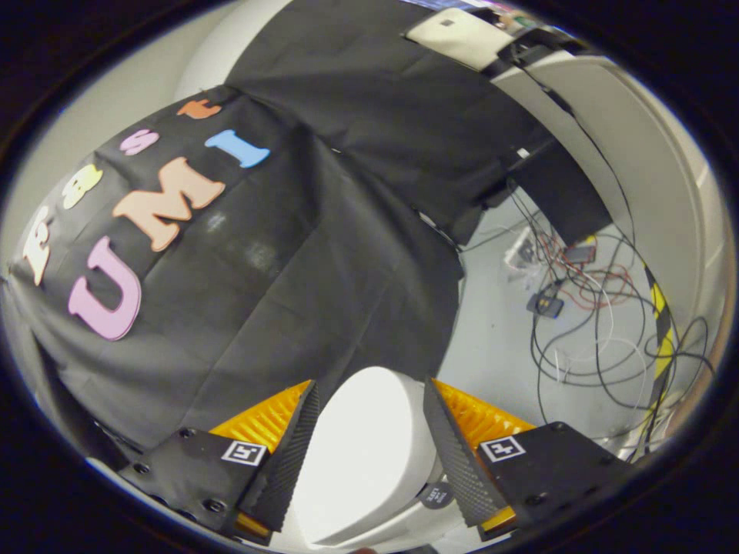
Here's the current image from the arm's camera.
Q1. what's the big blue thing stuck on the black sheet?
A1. a letter i

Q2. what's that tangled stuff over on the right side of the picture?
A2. a bunch of loose cables

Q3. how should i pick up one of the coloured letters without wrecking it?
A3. peel it gently from an edge

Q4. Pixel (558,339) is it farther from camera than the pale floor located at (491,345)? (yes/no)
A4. no

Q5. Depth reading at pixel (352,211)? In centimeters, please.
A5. about 98.6cm

